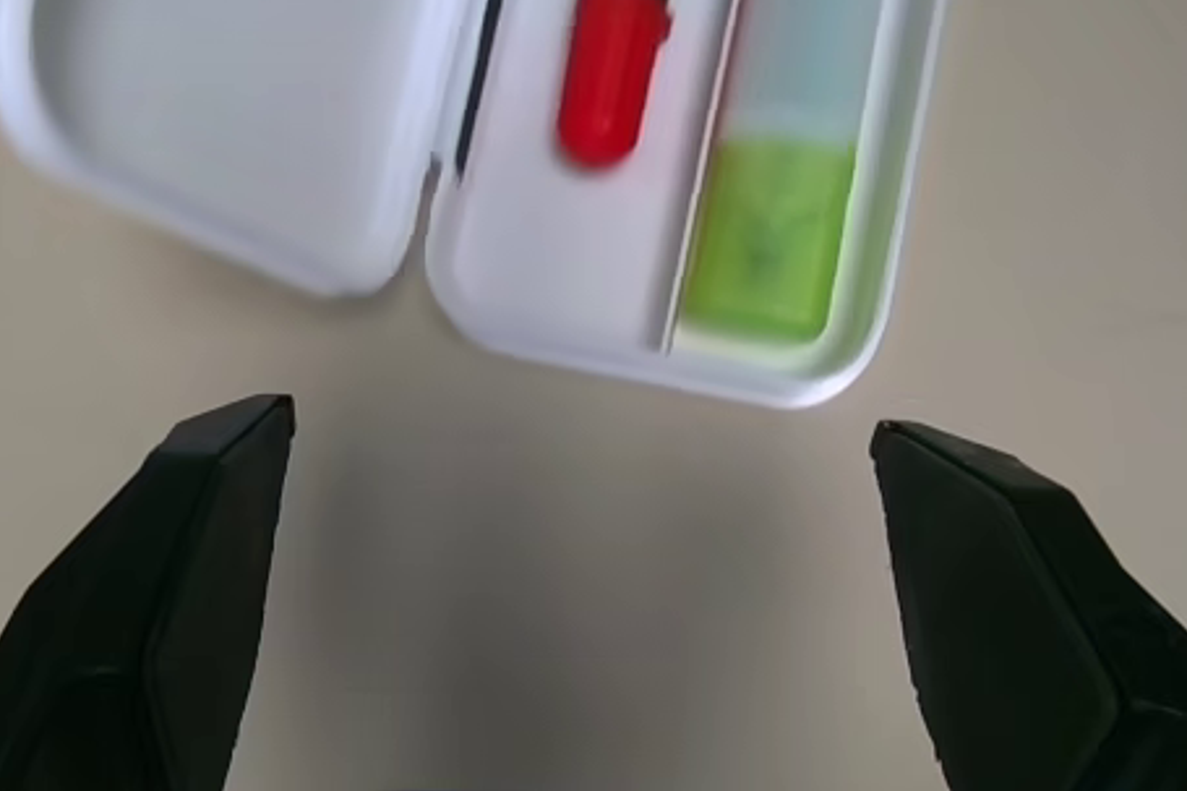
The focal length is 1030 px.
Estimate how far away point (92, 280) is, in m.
0.214
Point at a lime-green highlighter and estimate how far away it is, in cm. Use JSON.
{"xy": [812, 9], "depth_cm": 19.7}
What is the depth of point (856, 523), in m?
0.186
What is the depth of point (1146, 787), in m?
0.075
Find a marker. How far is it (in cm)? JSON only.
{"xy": [622, 24], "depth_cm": 19.5}
